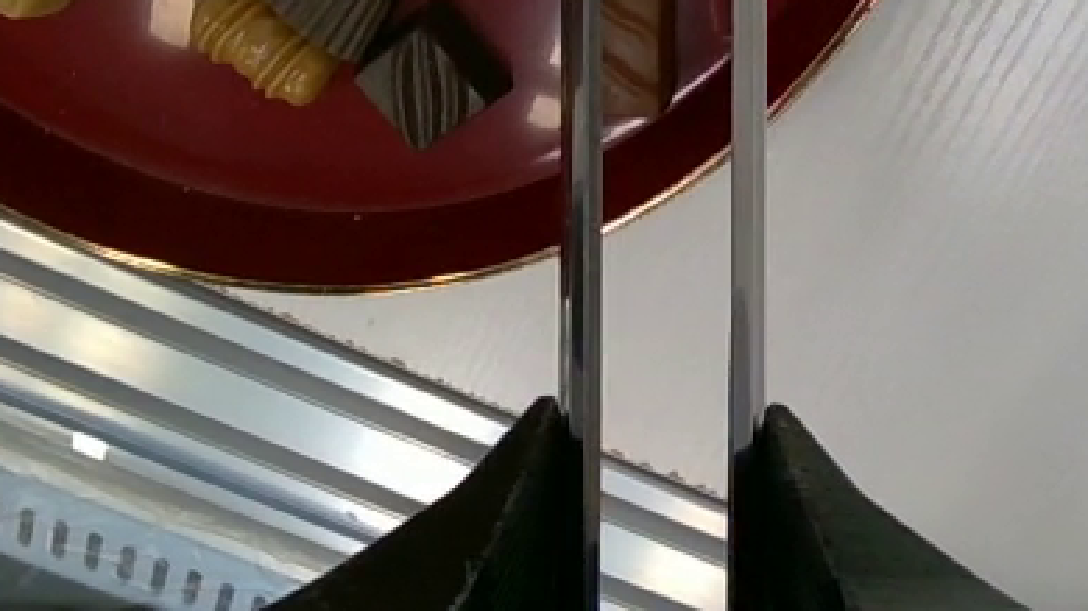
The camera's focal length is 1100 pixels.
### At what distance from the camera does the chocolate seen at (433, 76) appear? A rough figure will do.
around 0.24 m

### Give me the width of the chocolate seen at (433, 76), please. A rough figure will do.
around 0.03 m

